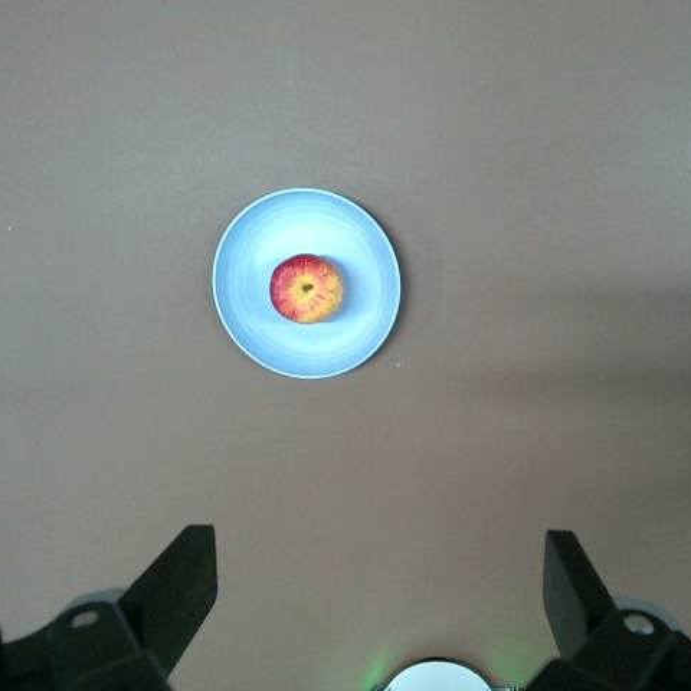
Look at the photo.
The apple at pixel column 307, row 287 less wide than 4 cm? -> nope
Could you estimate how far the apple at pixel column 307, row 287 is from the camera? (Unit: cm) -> around 54.0 cm
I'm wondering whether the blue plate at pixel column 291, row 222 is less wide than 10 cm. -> nope
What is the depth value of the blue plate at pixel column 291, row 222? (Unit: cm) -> around 58.7 cm
